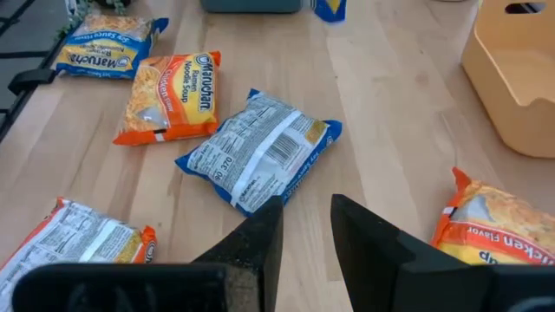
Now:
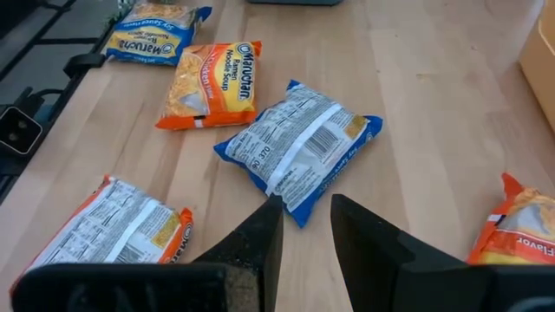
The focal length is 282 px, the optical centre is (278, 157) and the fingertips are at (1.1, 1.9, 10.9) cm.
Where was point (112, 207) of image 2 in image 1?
[67, 232]
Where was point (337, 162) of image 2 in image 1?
[299, 168]
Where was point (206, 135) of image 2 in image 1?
[167, 149]
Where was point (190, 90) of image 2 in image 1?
[148, 104]
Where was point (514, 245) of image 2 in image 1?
[465, 235]
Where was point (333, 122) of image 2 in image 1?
[293, 129]
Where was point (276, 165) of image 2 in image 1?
[239, 176]
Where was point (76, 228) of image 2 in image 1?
[25, 258]
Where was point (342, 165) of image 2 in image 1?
[305, 170]
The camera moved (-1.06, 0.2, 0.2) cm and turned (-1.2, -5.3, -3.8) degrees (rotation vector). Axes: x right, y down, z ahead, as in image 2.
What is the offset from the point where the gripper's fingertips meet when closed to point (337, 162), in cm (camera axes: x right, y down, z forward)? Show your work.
Match in image 1: (299, 168)
Lens distortion: small
Corrected for the turn = (299, 168) rotated by (1.2, 5.3, 3.8) degrees = (325, 164)
Disparity in x = 325 - 337 = -12 px
Pixels from centre = 325 - 278 = 47 px
Depth = (focal length · move right - pixels from centre · move ahead) / disparity = (282 · (-1.06) - 47 · 0.2) / (-12) = (-298.92 - 9.4) / (-12) = -308.32 / (-12) = 25.7 cm
Right of the camera = (x - centre x) · depth / focal length = (337 - 278) · 25.7 / 282 = 5.4 cm
Down from the camera = (y - centre y) · depth / focal length = (162 - 157) · 25.7 / 282 = 0.5 cm
From the fingertips = (right, down, depth) - fingertips = (5.4, 0.5, 25.7) - (1.1, 1.9, 10.9) = (4.3, -1.4, 14.8) cm
Would closing now pinch that exact spot? no
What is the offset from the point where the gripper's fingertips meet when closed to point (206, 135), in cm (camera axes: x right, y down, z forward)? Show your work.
Match in image 1: (167, 149)
Lens distortion: small
Corrected for the turn = (167, 149) rotated by (1.2, 5.3, 3.8) degrees = (197, 137)
Disparity in x = 197 - 206 = -9 px, too small to triangulate
Estimated depth ≈ 32.4 cm
Right of the camera = (x - centre x) · depth / focal length = (206 - 278) · 32.4 / 282 = -8.3 cm
Down from the camera = (y - centre y) · depth / focal length = (135 - 157) · 32.4 / 282 = -2.5 cm
From the fingertips = (right, down, depth) - fingertips = (-8.3, -2.5, 32.4) - (1.1, 1.9, 10.9) = (-9.4, -4.4, 21.5) cm
Would closing now pinch that exact spot? no
